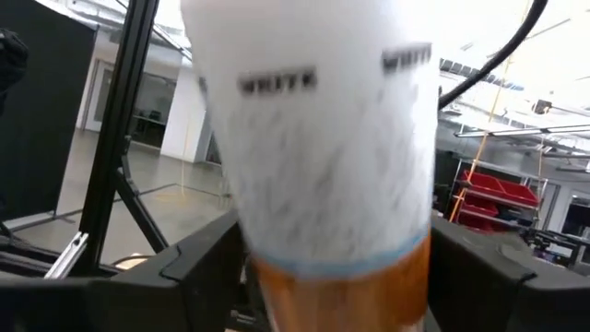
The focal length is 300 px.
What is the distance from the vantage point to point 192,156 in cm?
548.0

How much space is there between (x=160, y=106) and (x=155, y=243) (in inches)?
208.17

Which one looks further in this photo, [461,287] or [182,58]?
[182,58]

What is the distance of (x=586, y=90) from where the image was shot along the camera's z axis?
146.81 inches

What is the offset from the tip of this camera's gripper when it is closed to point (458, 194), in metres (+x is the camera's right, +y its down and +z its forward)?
(2.286, 0.364, 4.066)

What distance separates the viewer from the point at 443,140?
467.1 cm

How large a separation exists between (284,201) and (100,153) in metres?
0.559

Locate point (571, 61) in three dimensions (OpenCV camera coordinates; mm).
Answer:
(3282, -1265, 3504)

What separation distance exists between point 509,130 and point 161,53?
5763 mm

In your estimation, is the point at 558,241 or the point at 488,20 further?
the point at 558,241

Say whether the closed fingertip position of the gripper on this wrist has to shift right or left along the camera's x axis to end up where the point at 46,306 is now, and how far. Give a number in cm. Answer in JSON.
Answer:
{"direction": "left", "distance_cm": 4.0}

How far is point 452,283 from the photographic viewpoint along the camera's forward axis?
7.7 cm

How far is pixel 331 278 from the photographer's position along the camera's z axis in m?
0.068

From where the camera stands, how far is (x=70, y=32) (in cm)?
227.0

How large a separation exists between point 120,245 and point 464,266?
8.809 feet

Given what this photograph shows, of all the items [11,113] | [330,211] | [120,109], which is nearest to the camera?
[330,211]

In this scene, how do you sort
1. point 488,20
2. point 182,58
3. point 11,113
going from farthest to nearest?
point 182,58, point 488,20, point 11,113

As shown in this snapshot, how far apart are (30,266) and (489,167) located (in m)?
5.291

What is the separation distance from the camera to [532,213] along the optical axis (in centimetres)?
406.1

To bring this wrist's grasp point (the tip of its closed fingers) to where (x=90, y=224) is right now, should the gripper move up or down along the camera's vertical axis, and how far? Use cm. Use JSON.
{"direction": "down", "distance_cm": 8.3}

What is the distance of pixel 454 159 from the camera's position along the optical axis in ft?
14.655

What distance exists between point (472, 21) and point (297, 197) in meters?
4.453

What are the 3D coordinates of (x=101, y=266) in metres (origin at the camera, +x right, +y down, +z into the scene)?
(-0.388, 0.199, 0.584)

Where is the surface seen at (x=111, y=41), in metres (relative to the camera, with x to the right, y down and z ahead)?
(-2.736, -1.858, 4.319)

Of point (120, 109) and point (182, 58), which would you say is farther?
point (182, 58)

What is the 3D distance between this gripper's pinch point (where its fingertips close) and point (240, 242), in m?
0.034

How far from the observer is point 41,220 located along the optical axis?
232.9cm
